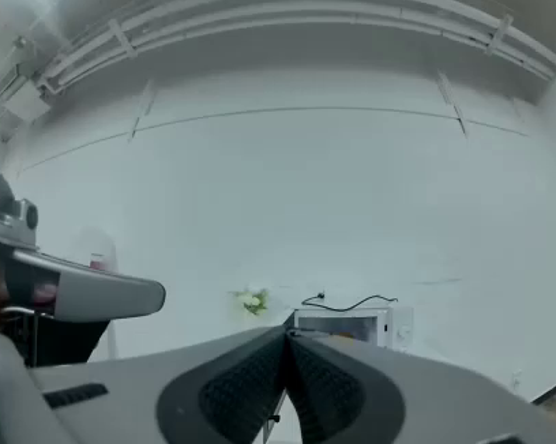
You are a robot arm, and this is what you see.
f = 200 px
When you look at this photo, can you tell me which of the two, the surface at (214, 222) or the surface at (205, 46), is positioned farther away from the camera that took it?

the surface at (205, 46)

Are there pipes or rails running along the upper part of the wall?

Yes, pale pipes or rails run across the top of the wall.

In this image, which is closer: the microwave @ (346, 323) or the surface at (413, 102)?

the microwave @ (346, 323)

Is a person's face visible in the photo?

No, none is visible.

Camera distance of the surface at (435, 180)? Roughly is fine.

107 cm

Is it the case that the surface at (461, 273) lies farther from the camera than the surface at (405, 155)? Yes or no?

no

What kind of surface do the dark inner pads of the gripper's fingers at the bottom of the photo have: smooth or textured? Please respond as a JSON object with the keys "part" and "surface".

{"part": "inner pads of the gripper's fingers", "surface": "textured"}

